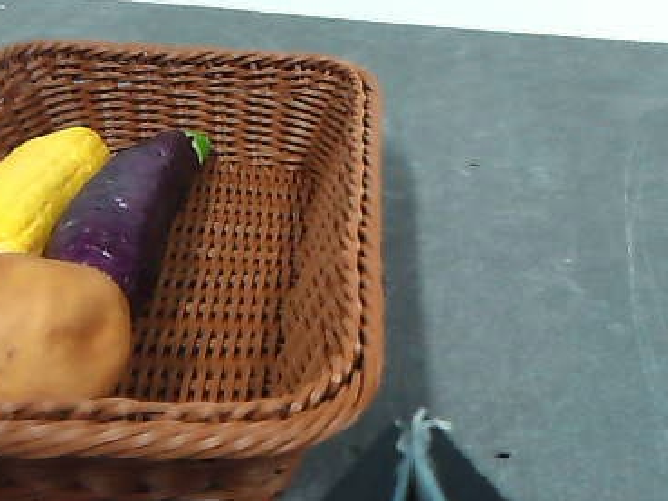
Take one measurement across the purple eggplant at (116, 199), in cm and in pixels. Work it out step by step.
Real span ≈ 3.6 cm
Opposite edges: (87, 183), (169, 230)
Apparent span = sqrt((169 - 87)^2 + (230 - 183)^2) = 95 px
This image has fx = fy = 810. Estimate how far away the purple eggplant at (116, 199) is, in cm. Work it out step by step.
Depth = focal length * real span / apparent span = 810 * 3.6 / 95 = 30.7 cm
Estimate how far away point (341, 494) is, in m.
0.100
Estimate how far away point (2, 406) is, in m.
0.203
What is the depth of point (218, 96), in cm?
42.2
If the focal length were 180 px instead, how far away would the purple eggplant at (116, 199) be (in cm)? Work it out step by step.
Depth = focal length * real span / apparent span = 180 * 3.6 / 95 = 6.8 cm
